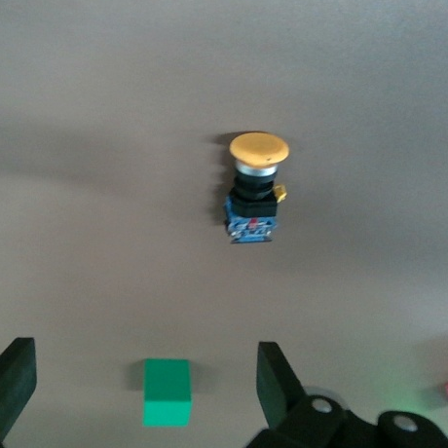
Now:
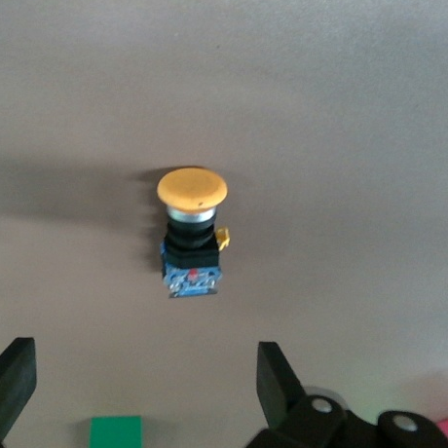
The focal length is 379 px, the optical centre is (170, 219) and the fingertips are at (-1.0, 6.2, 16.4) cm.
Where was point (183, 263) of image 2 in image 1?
[246, 212]
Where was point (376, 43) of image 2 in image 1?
[421, 27]
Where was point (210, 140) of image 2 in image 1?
[275, 109]
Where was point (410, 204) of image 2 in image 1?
[442, 170]
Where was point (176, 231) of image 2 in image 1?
[243, 184]
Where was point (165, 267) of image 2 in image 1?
[229, 217]
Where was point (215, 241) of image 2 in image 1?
[274, 195]
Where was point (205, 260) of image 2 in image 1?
[265, 210]
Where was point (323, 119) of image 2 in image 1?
[372, 92]
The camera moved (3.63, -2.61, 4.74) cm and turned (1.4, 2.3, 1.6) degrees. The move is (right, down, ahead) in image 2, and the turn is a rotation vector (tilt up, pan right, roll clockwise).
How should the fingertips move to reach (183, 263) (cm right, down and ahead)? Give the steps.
Match in image 1: (246, 212)
Lens distortion: small
With the camera's turn undone = (246, 212) rotated by (-1.4, -2.3, -1.6) degrees = (230, 219)
Disparity in x = 230 - 183 = 47 px
Pixels from centre = 230 - 170 = 60 px
Depth = (focal length * move right - pixels from centre * move ahead) / disparity = (379 * 3.63 - 60 * 4.74) / 47 = (1375.77 - 284.4) / 47 = 1091.37 / 47 = 23.2 cm
Right of the camera = (x - centre x) * depth / focal length = (183 - 170) * 23.2 / 379 = 0.8 cm
Down from the camera = (y - centre y) * depth / focal length = (263 - 219) * 23.2 / 379 = 2.7 cm
From the fingertips = (right, down, depth) - fingertips = (0.8, 2.7, 23.2) - (-1.0, 6.2, 16.4) = (1.8, -3.5, 6.8) cm
Between the fingers? no
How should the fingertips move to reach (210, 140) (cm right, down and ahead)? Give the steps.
Match in image 1: (275, 109)
Lens distortion: small
With the camera's turn undone = (275, 109) rotated by (-1.4, -2.3, -1.6) degrees = (255, 117)
Disparity in x = 255 - 210 = 45 px
Pixels from centre = 255 - 170 = 85 px
Depth = (focal length * move right - pixels from centre * move ahead) / disparity = (379 * 3.63 - 85 * 4.74) / 45 = (1375.77 - 402.9) / 45 = 972.87 / 45 = 21.6 cm
Right of the camera = (x - centre x) * depth / focal length = (210 - 170) * 21.6 / 379 = 2.3 cm
Down from the camera = (y - centre y) * depth / focal length = (140 - 219) * 21.6 / 379 = -4.5 cm
From the fingertips = (right, down, depth) - fingertips = (2.3, -4.5, 21.6) - (-1.0, 6.2, 16.4) = (3.3, -10.7, 5.2) cm
Between the fingers? no
